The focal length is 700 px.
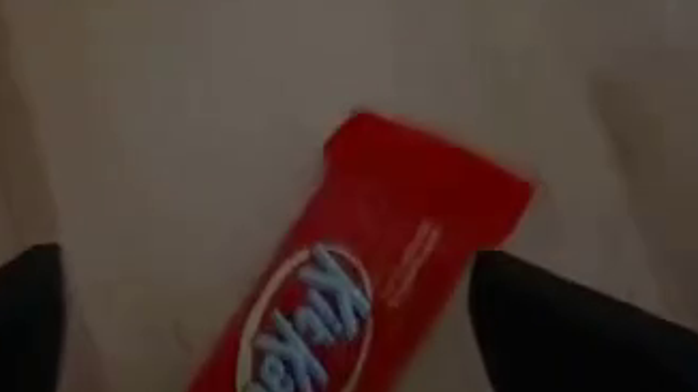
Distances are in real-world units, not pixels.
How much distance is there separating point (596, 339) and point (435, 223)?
4.9 centimetres

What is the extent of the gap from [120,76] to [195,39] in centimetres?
1.8

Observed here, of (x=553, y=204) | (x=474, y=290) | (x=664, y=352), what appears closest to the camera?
(x=664, y=352)

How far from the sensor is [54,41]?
0.462ft

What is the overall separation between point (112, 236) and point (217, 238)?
22 millimetres

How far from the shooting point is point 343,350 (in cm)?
12.6

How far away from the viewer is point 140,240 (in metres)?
0.14

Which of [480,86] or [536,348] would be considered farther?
[480,86]

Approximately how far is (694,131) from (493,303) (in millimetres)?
62

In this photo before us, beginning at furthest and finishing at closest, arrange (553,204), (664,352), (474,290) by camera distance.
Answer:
(553,204) → (474,290) → (664,352)

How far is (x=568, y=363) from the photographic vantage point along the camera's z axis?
0.298 ft

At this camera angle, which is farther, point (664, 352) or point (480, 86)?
point (480, 86)

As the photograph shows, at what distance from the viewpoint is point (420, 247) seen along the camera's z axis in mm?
131

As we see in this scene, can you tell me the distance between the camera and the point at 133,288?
13.5 cm

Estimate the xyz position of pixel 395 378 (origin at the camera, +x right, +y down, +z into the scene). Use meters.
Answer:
(0.008, 0.033, 0.131)

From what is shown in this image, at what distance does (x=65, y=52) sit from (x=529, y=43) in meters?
0.10

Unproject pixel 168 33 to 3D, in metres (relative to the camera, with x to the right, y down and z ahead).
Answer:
(-0.038, -0.035, 0.142)

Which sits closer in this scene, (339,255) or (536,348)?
(536,348)

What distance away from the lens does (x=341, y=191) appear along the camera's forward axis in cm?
13.2

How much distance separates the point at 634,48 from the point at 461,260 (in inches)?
2.17

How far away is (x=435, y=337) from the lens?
0.14 m

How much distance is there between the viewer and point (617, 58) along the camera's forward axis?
145 mm

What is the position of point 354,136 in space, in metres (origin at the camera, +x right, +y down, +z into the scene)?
(0.001, -0.012, 0.137)
